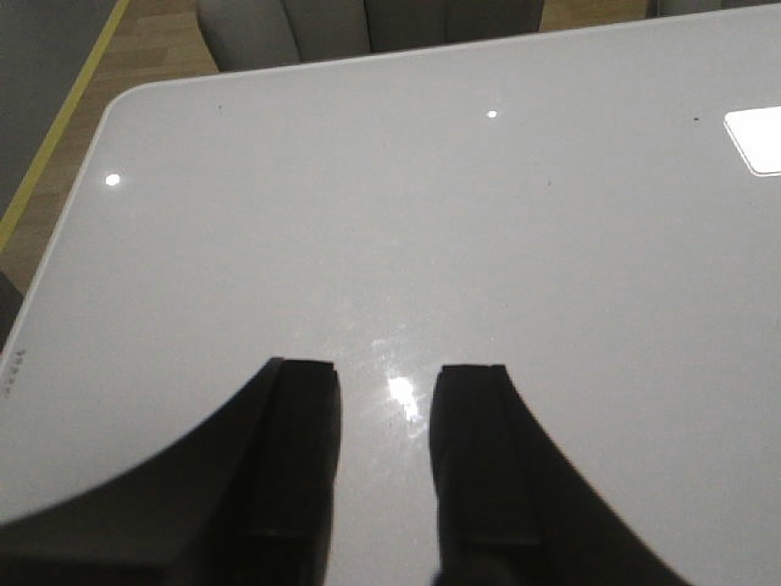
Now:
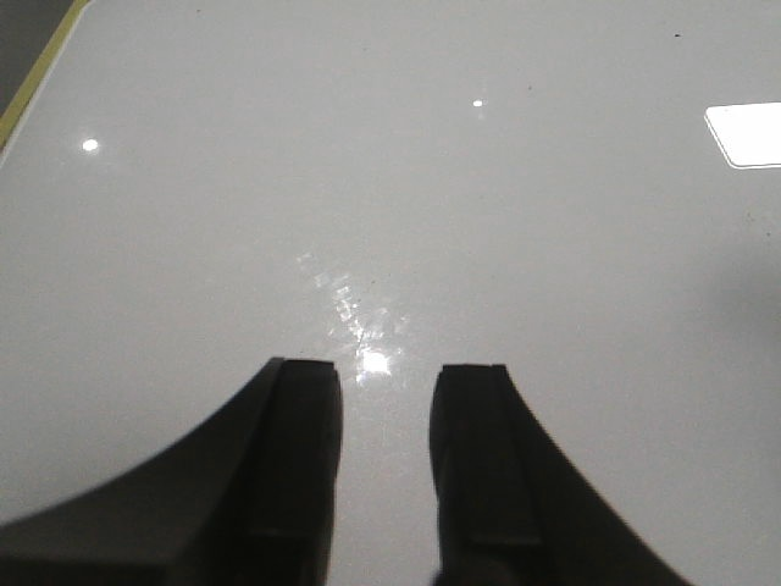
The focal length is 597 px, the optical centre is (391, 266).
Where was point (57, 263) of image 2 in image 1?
[95, 392]
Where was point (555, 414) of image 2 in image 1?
hidden
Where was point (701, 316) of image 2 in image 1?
[735, 442]
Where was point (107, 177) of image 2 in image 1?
[139, 295]
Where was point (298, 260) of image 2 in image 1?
hidden
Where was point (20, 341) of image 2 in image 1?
[63, 480]
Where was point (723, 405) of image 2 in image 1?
[761, 545]
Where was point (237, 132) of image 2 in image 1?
[262, 240]
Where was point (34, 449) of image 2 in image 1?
out of view
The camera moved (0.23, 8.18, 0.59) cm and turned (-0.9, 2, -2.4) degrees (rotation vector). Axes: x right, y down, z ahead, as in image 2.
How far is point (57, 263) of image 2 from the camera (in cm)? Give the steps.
Match in image 1: (95, 392)
Lens distortion: small
Corrected for the turn = (95, 392) rotated by (0.9, -2, 2.4) degrees = (65, 371)
Disparity in y = 371 - 263 = 108 px
Pixels from centre = 371 - 266 = 105 px
Depth = (focal length · move down - pixels from centre · move ahead) / disparity = (597 · 8.18 - 105 · 0.59) / 108 = (4883.46 - 61.95) / 108 = 4821.51 / 108 = 44.6 cm
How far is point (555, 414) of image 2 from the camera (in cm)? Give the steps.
Match in image 1: hidden, so can't triangulate
Depth by eye ≈ 34.8 cm
